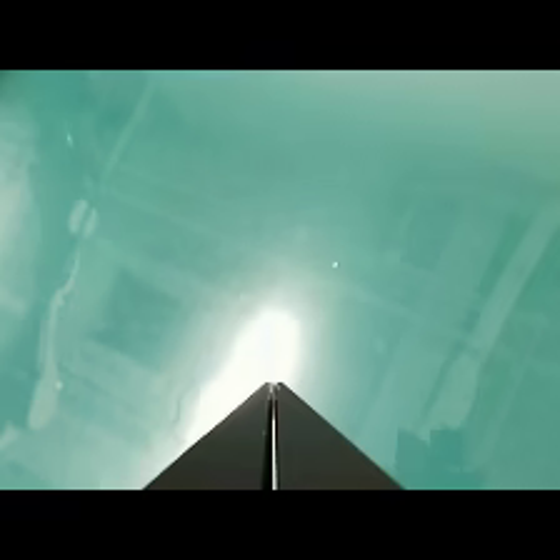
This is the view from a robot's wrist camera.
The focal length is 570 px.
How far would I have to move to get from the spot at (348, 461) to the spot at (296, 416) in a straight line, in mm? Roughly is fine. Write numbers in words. twenty-seven millimetres
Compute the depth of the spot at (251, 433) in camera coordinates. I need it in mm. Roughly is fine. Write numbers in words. one hundred thirty-one millimetres
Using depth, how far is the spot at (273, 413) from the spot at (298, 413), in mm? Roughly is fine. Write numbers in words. seven millimetres
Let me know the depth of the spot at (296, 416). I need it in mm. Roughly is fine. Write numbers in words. one hundred forty millimetres
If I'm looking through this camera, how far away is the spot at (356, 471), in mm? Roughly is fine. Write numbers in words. one hundred eleven millimetres
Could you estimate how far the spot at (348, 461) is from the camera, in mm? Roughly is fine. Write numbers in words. one hundred fifteen millimetres
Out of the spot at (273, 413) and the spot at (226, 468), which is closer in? the spot at (226, 468)
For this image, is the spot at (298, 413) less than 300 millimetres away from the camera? yes
